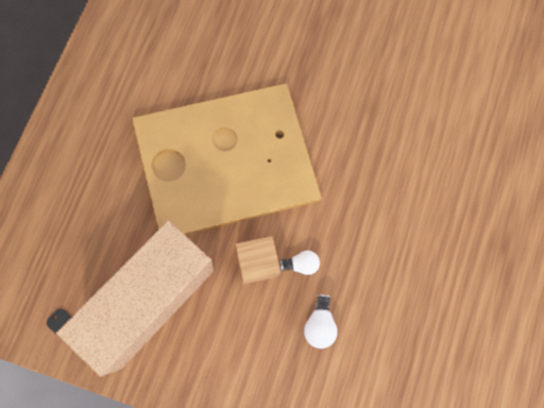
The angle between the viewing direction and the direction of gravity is 14 degrees.
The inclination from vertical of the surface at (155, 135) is 90 degrees.
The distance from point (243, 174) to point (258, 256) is 10 cm.
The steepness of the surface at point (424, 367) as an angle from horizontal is 0 degrees.
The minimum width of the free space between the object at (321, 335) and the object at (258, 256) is 5 cm.
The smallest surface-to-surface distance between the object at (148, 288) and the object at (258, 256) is 3 cm.
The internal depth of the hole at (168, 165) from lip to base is 1 cm.
